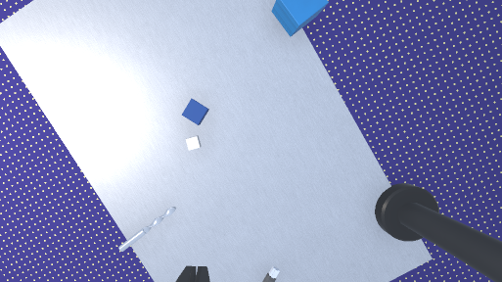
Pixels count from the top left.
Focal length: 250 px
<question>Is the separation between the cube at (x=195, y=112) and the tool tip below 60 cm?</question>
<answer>yes</answer>
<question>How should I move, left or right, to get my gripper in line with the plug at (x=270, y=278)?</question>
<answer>right</answer>
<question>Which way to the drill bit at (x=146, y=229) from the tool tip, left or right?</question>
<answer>left</answer>
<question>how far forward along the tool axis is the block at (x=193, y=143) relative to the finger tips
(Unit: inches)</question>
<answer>11.4 in</answer>
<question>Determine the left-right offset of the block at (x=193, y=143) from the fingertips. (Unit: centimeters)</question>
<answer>3.7 cm left</answer>
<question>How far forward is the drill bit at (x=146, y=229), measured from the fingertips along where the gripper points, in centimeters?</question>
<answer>29.4 cm</answer>
